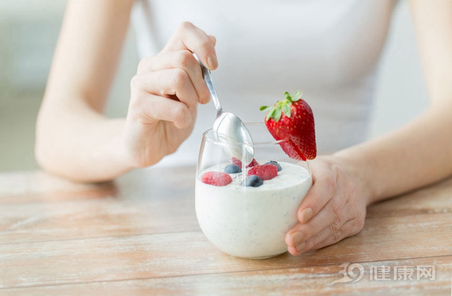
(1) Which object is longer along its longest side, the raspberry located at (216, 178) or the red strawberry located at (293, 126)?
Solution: the red strawberry
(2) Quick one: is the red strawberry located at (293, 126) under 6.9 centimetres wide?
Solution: yes
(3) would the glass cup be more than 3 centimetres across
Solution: yes
